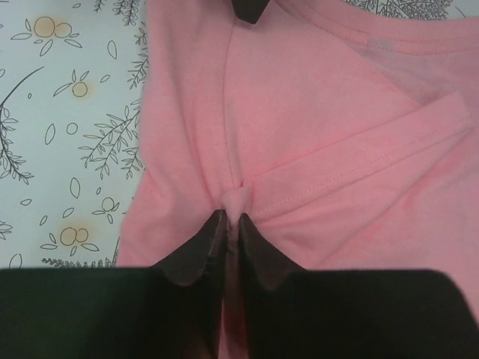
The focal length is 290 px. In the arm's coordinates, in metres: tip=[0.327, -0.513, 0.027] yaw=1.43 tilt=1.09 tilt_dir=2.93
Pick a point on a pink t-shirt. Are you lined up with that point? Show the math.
Pink t-shirt: pixel (322, 120)
Going straight down, the gripper lands at: (230, 217)
Error right in the picture ≈ 0.052 m
Error up in the picture ≈ 0.055 m
Picture right, in the arm's axes = (cos(yaw), sin(yaw)) = (cos(1.43), sin(1.43)) = (0.140, 0.990)
Picture up, in the arm's axes = (-sin(yaw), cos(yaw)) = (-0.990, 0.140)
Move = error right × picture right + error up × picture up = 0.052 × (0.140, 0.990) + 0.055 × (-0.990, 0.140) = (-0.047, 0.059) m
Goal = tip + move = (0.327, -0.513) + (-0.047, 0.059) = (0.280, -0.454) m
Length of the move = √((-0.047)² + 0.059²) = 0.075 m
Lined up (within 0.02 m)? 0.075 ≥ 0.02, so no
